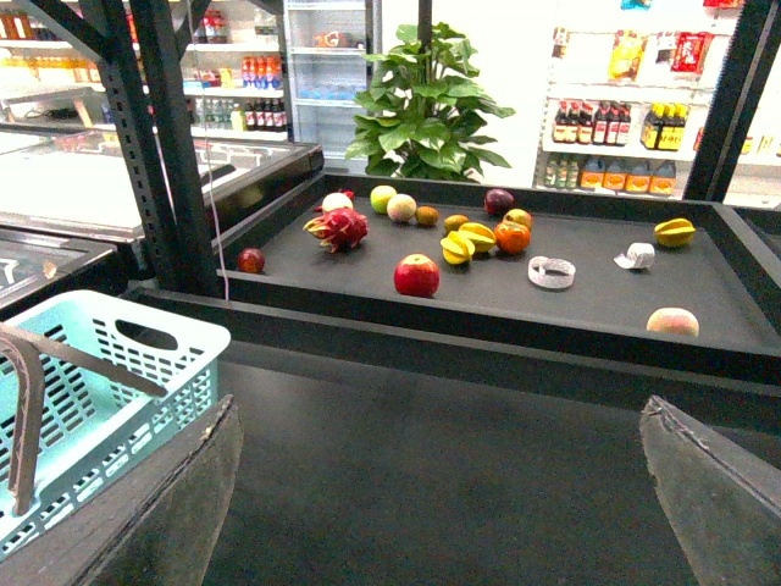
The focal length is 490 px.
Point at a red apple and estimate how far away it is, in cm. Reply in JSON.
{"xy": [416, 275], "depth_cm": 98.6}
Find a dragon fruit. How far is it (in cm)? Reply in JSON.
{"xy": [339, 226], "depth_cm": 118.4}
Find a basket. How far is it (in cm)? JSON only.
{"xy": [90, 451], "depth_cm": 40.2}
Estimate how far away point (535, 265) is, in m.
1.10
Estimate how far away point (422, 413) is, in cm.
72.4
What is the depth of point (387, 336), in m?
0.79
